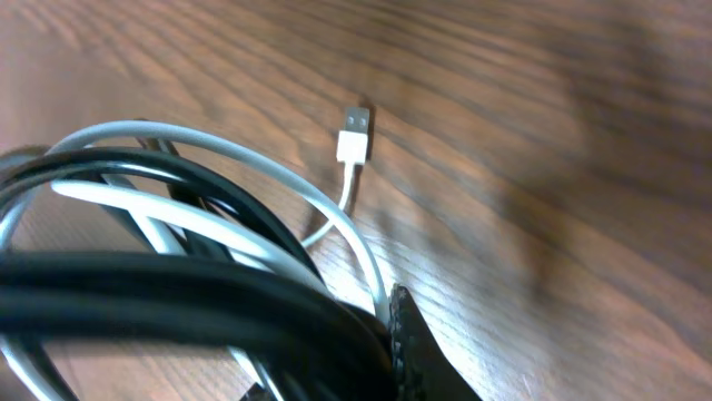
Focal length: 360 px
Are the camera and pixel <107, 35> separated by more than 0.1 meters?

Yep

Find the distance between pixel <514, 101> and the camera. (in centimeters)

15.2 centimeters

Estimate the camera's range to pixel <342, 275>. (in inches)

7.3 inches

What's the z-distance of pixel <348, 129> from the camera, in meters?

0.181 meters

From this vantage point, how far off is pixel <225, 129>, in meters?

0.224 meters

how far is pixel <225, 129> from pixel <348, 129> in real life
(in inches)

3.5 inches

